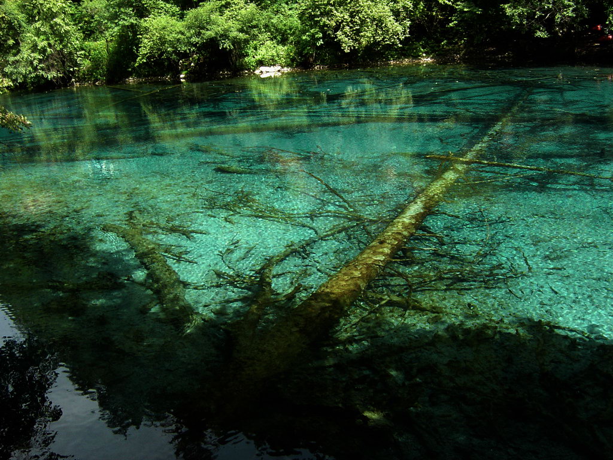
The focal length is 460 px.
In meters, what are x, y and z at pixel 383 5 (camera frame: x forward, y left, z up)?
(21.05, -3.52, 10.28)

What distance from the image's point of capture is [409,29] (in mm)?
23516

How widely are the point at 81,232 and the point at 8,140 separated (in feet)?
26.4

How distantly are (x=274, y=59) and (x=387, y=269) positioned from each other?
21.6 m

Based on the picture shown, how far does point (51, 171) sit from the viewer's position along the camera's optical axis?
8.21 m

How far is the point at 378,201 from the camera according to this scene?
18.2 feet

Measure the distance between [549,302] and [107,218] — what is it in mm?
4937

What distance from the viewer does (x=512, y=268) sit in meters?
4.00

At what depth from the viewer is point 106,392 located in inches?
112

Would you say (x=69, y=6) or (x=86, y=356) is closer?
(x=86, y=356)

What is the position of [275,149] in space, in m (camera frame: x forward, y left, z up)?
(8.50, 0.58, 1.49)

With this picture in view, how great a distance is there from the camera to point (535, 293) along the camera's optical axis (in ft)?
11.9

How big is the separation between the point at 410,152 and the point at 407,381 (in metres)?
5.35

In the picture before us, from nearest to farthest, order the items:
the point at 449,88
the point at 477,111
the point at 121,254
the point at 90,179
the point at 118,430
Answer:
1. the point at 118,430
2. the point at 121,254
3. the point at 90,179
4. the point at 477,111
5. the point at 449,88

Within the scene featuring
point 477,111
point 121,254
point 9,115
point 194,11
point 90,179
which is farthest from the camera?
point 194,11

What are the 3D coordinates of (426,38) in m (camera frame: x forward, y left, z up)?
(23.17, -6.04, 9.63)

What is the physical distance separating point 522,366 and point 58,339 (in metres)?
3.22

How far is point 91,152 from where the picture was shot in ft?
30.9

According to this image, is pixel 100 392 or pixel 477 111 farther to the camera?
pixel 477 111

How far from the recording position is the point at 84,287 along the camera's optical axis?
414cm

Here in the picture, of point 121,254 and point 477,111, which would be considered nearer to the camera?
point 121,254

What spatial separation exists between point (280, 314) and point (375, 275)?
903 millimetres

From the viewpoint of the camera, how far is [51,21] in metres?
23.0
